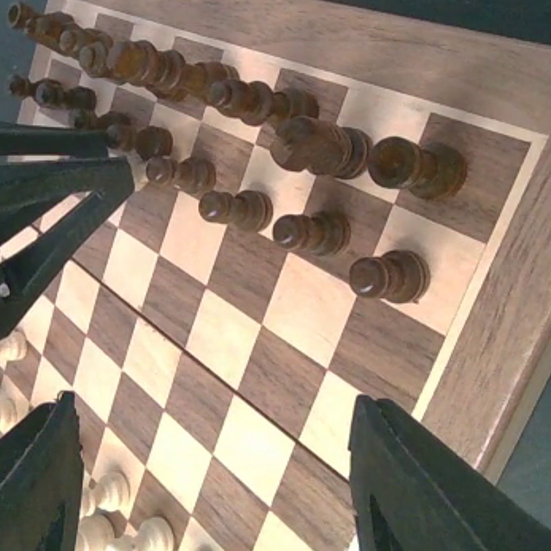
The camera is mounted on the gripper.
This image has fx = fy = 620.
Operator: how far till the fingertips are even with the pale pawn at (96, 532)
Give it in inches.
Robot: 4.5in
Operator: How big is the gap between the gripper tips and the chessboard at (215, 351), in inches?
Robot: 5.8in
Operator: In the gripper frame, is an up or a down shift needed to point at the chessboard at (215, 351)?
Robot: down
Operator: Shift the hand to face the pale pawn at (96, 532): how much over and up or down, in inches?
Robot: 2.0in left and 6.9in down
